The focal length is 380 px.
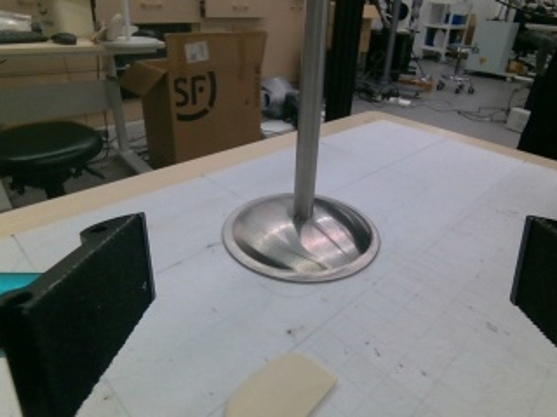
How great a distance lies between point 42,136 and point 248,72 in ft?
3.318

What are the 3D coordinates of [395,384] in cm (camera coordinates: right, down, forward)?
(7.1, 10.7, 22.6)

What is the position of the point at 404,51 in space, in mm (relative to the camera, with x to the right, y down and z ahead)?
(1365, -1704, 4017)

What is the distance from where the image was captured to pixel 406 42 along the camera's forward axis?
12.982ft

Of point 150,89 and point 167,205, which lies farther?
point 150,89

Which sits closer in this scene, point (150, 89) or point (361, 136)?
point (361, 136)

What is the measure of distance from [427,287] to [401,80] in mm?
3977

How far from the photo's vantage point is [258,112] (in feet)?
6.596

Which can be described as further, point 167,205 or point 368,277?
point 167,205

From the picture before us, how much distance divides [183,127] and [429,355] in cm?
166.8

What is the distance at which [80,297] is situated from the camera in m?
0.067

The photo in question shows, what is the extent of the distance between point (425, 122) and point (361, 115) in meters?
2.442

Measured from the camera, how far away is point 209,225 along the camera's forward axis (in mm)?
374

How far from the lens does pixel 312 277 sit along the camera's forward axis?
1.009ft

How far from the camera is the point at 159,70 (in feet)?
5.290

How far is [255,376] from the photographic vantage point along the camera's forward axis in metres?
0.229

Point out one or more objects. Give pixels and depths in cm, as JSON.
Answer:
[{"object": "beige blade", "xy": [282, 388], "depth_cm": 22.2}]

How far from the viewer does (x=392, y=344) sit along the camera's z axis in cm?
25.2
